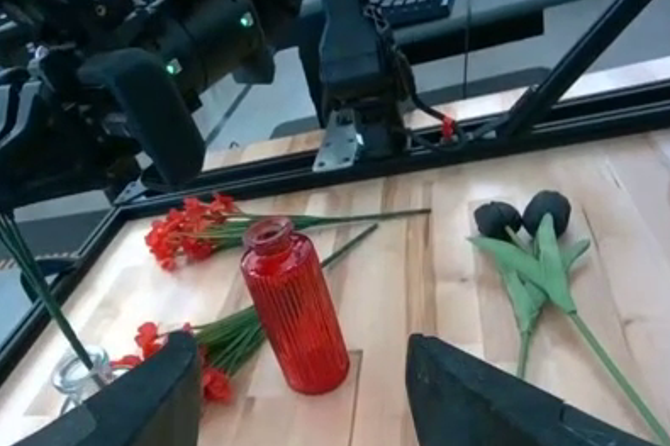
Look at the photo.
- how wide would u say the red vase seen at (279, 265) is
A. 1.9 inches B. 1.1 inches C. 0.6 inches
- A
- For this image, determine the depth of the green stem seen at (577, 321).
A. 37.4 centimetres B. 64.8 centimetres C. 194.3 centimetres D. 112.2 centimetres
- A
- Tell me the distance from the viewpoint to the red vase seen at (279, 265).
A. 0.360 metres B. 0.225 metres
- A
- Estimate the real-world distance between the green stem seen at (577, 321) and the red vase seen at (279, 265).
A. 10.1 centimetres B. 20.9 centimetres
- B
